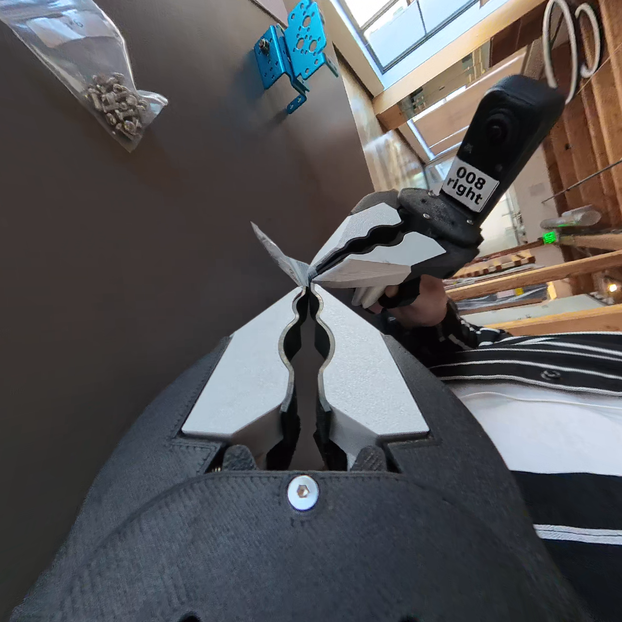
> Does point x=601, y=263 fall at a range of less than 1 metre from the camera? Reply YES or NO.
NO
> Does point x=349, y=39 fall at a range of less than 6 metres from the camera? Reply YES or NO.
YES
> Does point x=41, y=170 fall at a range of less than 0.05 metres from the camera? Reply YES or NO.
NO
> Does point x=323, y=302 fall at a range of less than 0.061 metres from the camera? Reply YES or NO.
NO
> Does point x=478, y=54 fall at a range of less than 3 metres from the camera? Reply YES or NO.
NO
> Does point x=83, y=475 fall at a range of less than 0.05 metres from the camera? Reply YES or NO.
NO
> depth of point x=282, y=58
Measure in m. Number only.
0.228
